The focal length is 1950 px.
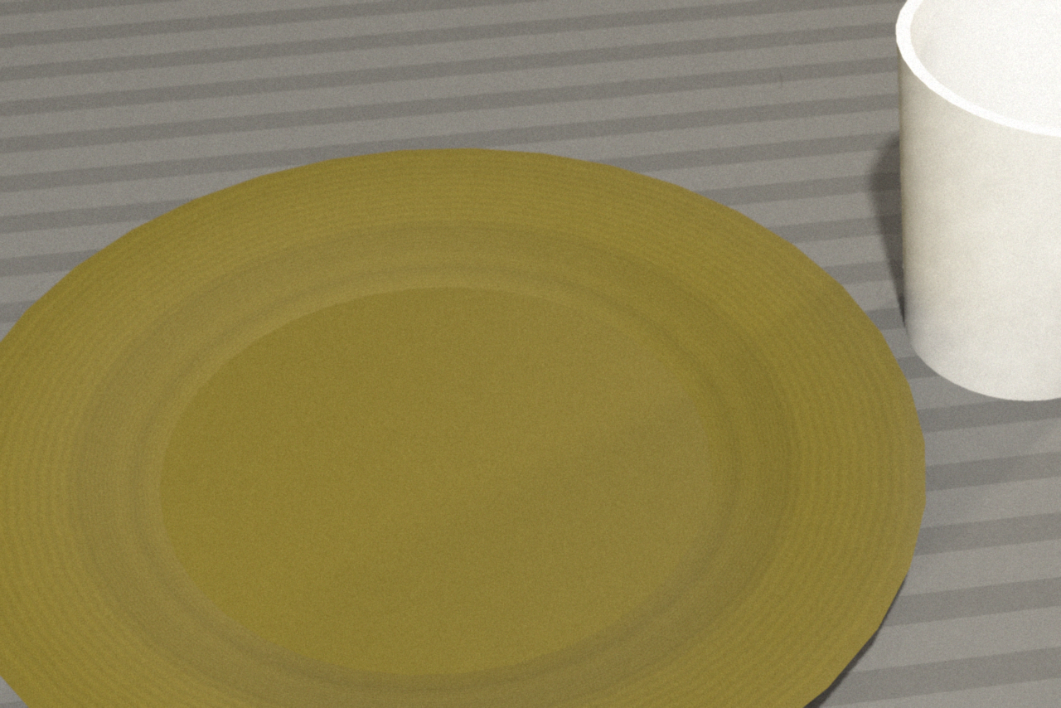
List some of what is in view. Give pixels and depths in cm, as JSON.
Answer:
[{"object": "plate", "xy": [449, 451], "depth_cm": 45.3}]

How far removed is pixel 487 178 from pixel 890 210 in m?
0.109

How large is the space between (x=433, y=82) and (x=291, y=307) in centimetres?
11.4

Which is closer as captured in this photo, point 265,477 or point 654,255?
point 265,477

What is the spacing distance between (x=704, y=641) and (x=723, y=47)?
0.799 ft

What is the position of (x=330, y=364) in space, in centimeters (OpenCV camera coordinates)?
(-4.9, 0.3, 47.7)

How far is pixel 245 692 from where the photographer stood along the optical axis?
1.288ft

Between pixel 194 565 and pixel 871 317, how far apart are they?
0.182 meters

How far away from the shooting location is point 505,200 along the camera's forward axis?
1.686 ft

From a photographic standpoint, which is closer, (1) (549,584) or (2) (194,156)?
(1) (549,584)

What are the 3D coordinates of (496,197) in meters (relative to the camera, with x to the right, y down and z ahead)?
(-0.009, -0.041, 0.514)

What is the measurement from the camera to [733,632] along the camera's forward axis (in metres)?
0.402

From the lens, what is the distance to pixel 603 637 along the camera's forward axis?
0.409 meters

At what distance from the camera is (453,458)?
0.452 meters

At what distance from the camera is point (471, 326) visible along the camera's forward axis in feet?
1.598

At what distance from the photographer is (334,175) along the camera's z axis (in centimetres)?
52.0

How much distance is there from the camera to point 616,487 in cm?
44.4

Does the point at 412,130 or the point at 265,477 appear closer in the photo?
the point at 265,477
